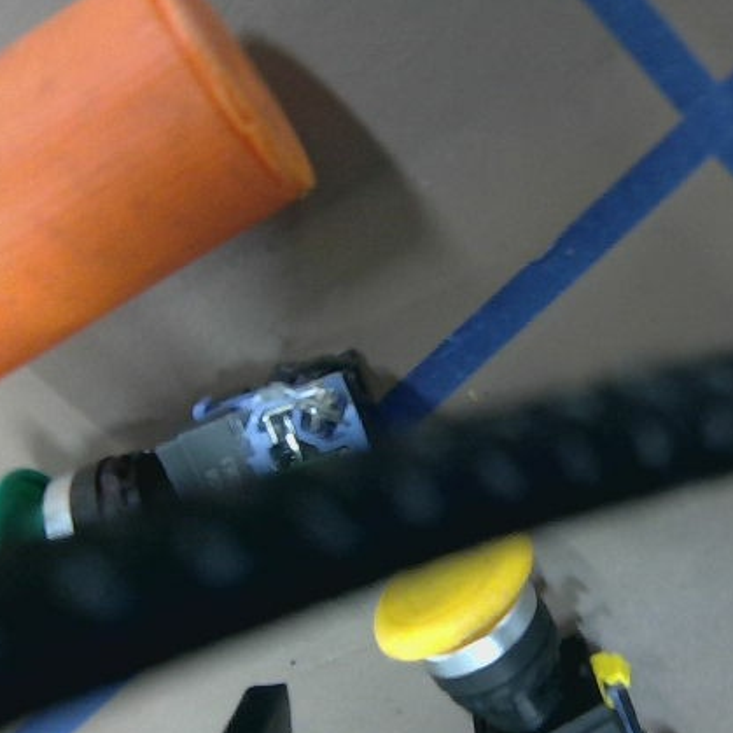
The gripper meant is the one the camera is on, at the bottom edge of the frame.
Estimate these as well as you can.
L/R offset to the orange cylinder at column 123, row 139 from the tips (cm)? No need to be exact.
Estimate: 7 centimetres to the left.
Operator question: how far should I jog the arm left/right and up/down to center on the yellow-capped button at column 441, row 606 (cm)? No need to be exact.
2 centimetres to the left and 2 centimetres up to line up with the yellow-capped button at column 441, row 606.
the depth at the orange cylinder at column 123, row 139 (cm)? No need to be exact.
Close to 13 centimetres.
